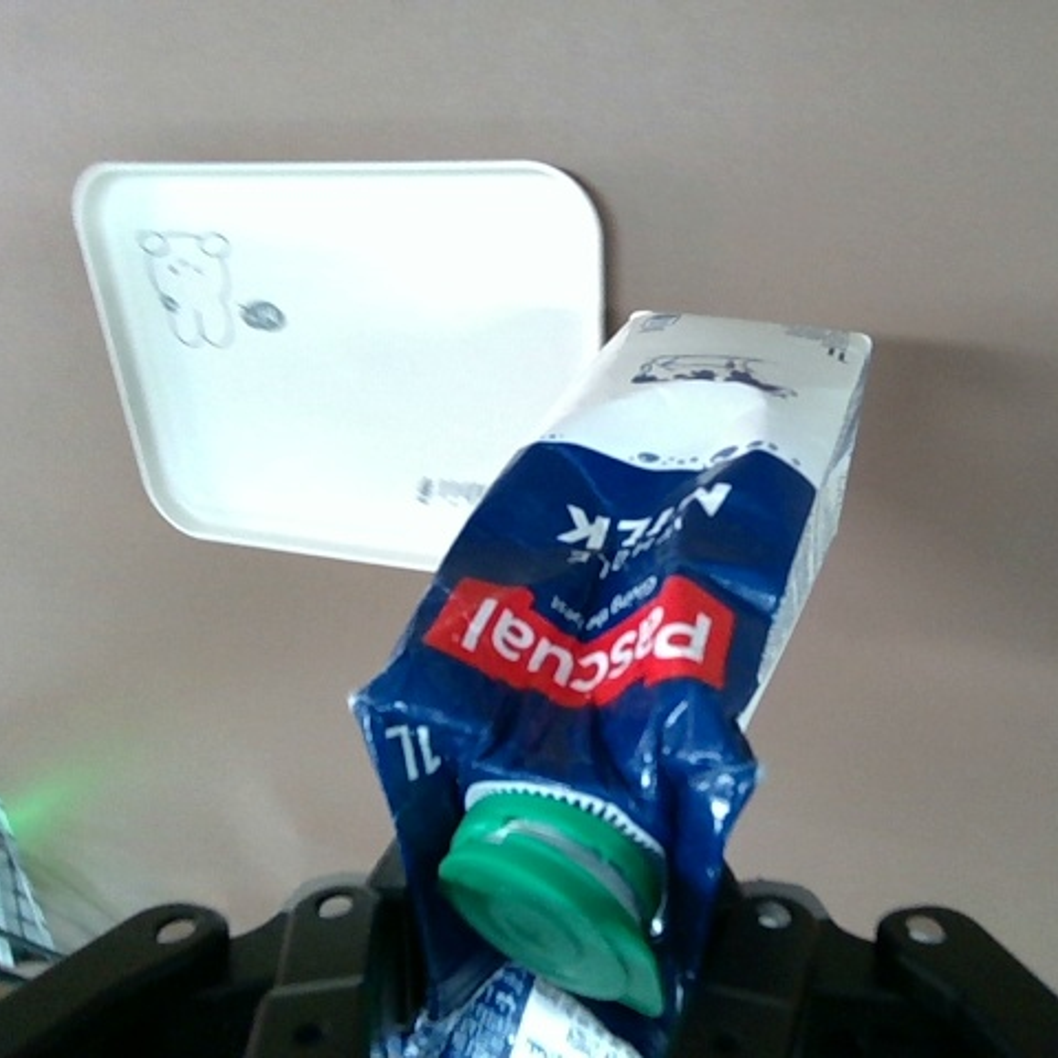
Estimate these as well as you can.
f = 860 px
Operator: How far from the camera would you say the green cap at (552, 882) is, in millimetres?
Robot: About 108 millimetres.
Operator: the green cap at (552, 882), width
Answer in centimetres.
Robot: About 2.9 centimetres.
